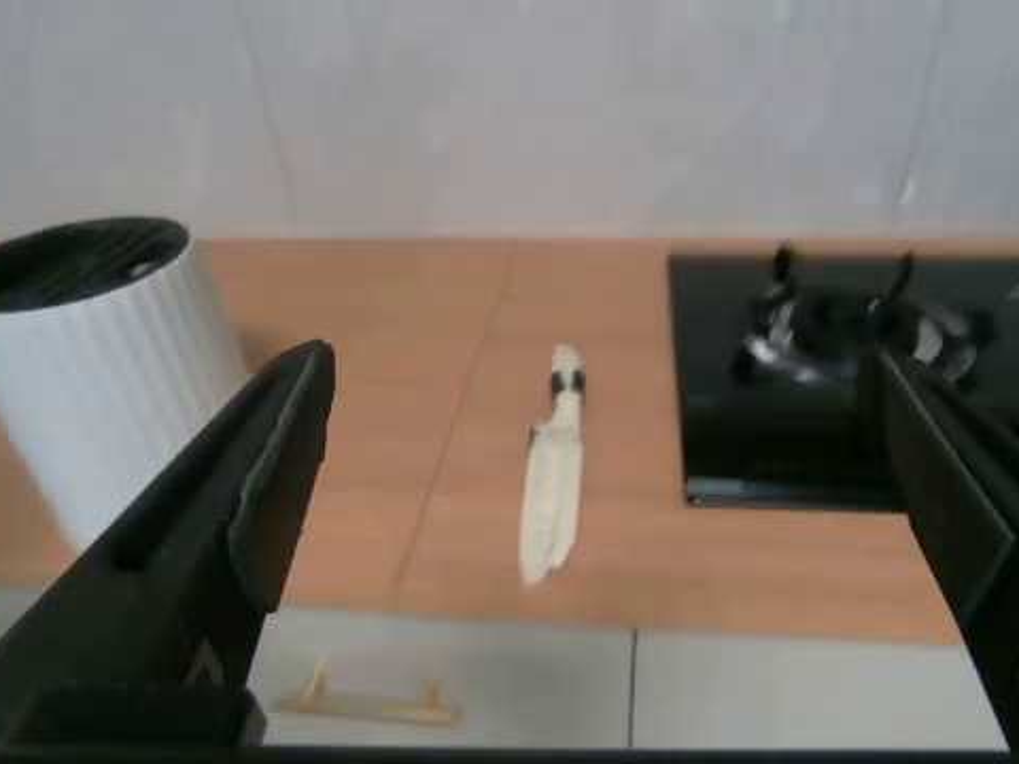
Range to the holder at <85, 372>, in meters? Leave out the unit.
0.396
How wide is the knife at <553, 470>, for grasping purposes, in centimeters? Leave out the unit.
4.2
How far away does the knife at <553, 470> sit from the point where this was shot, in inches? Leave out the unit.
20.4
